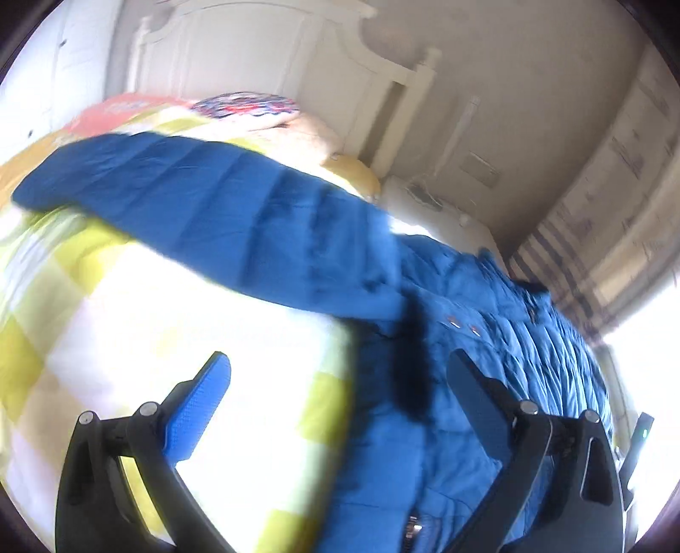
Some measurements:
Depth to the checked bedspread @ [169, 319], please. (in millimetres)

143 millimeters

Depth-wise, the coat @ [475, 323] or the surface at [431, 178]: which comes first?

the coat @ [475, 323]

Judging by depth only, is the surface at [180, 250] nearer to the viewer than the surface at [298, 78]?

yes

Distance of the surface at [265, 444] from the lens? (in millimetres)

139 millimeters

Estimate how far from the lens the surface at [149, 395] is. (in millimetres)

115 millimeters

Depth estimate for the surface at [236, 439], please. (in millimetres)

134 millimeters

